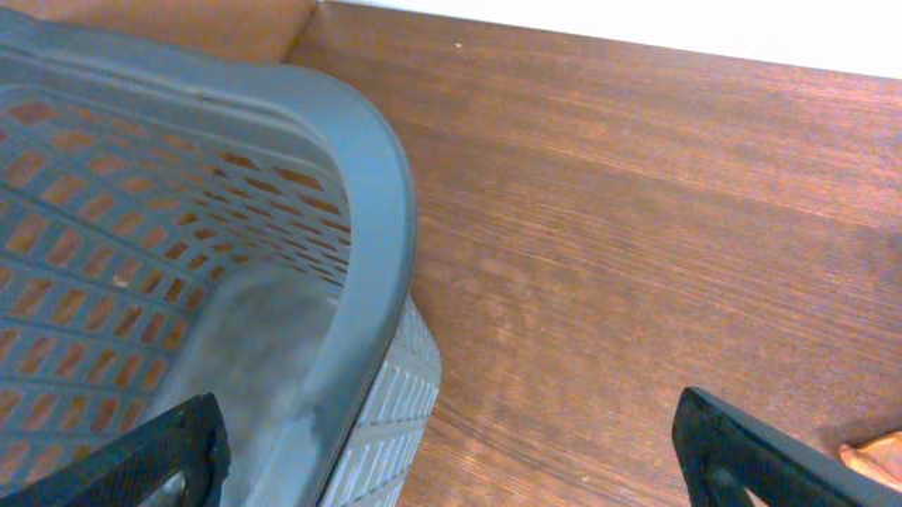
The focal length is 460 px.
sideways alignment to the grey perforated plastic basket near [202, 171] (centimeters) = 14 left
